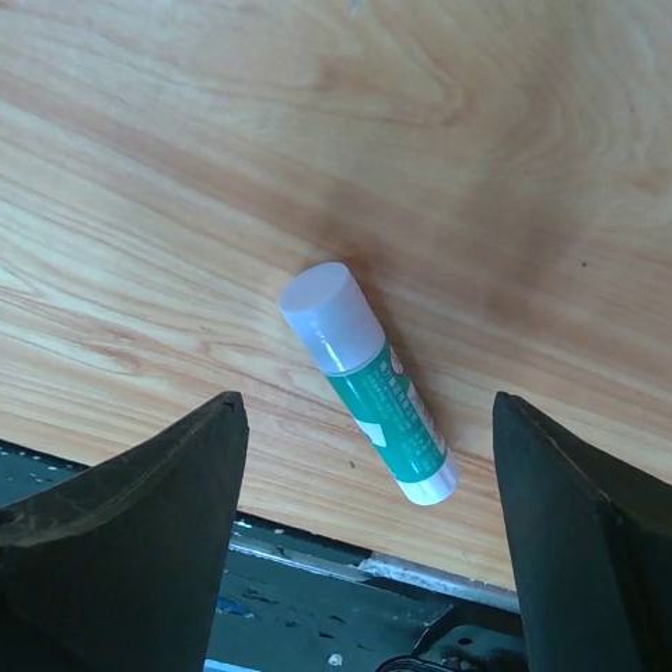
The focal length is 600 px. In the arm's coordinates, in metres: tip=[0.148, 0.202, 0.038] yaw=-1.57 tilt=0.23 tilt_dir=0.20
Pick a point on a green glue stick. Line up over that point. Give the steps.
Green glue stick: pixel (332, 321)
Going straight down, the gripper lands at: (347, 384)
Offset right in the picture ≈ -0.003 m
Offset up in the picture ≈ 0.019 m
Picture right, in the arm's axes = (cos(yaw), sin(yaw)) = (cos(-1.57), sin(-1.57)) = (0.001, -1.000)
Picture up, in the arm's axes = (-sin(yaw), cos(yaw)) = (1.000, 0.001)
Move = offset right × picture right + offset up × picture up = -0.003 × (0.001, -1.000) + 0.019 × (1.000, 0.001) = (0.019, 0.003) m
New position = tip + move = (0.148, 0.202) + (0.019, 0.003) = (0.167, 0.205) m
Distance to move = √(0.019² + 0.003²) = 0.019 m
Lined up before moving (within 0.02 m)? 0.019 < 0.02, so yes
